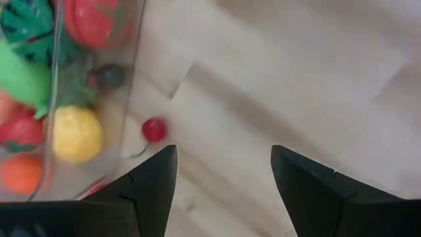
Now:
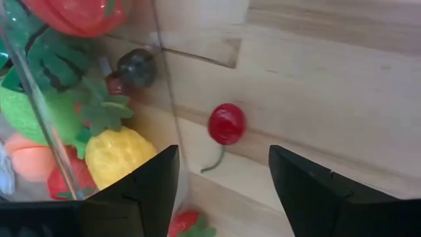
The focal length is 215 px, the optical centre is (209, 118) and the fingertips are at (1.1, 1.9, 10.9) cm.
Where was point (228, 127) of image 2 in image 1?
[154, 132]
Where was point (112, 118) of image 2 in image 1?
[80, 99]
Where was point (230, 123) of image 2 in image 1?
[156, 129]
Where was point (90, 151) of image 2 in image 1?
[56, 117]
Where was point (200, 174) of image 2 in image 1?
[128, 158]
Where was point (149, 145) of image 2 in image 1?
[99, 127]
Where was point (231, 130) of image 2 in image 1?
[156, 134]
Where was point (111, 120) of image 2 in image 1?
[79, 100]
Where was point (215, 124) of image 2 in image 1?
[146, 128]
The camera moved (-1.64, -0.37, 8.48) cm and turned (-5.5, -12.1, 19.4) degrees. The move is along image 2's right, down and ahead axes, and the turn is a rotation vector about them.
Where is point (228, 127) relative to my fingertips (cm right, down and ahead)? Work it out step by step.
In image 1: (154, 132)
Lens distortion: small
With the camera's turn undone = (154, 132) rotated by (5.5, 12.1, -19.4) degrees = (204, 121)
Disparity in x = 204 − 228 = -24 px
Pixels from centre = 204 − 209 = -5 px
Depth = (focal length × move right − pixels from centre × move ahead) ÷ disparity = (215 × (-1.64) − (-5) × 8.48) ÷ (-24) = (-352.6 − (-42.4)) ÷ (-24) = -310.2 ÷ (-24) = 12.9 cm
Right of the camera = (x − centre x) × depth ÷ focal length = (228 − 209) × 12.9 ÷ 215 = 1.1 cm
Down from the camera = (y − centre y) × depth ÷ focal length = (127 − 118) × 12.9 ÷ 215 = 0.5 cm
From the fingertips = (right, down, depth) − fingertips = (1.1, 0.5, 12.9) − (1.1, 1.9, 10.9) = (0.0, -1.4, 2.0) cm
Would the fingertips close on that exact spot? no
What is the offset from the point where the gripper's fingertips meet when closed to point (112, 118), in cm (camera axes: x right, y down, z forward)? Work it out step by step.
In image 1: (80, 99)
Lens distortion: small
With the camera's turn undone = (80, 99) rotated by (5.5, 12.1, -19.4) degrees = (132, 114)
Disparity in x = 132 − 112 = 20 px
Pixels from centre = 132 − 209 = -77 px
Depth = (focal length × move right − pixels from centre × move ahead) ÷ disparity = (215 × (-1.64) − (-77) × 8.48) ÷ 20 = (-352.6 − (-652.96)) ÷ 20 = 300.36 ÷ 20 = 15.0 cm
Right of the camera = (x − centre x) × depth ÷ focal length = (112 − 209) × 15.0 ÷ 215 = -6.8 cm
Down from the camera = (y − centre y) × depth ÷ focal length = (118 − 118) × 15.0 ÷ 215 = 0.0 cm
From the fingertips = (right, down, depth) − fingertips = (-6.8, 0.0, 15.0) − (1.1, 1.9, 10.9) = (-7.9, -1.9, 4.1) cm
Would the fingertips close on that exact spot? no
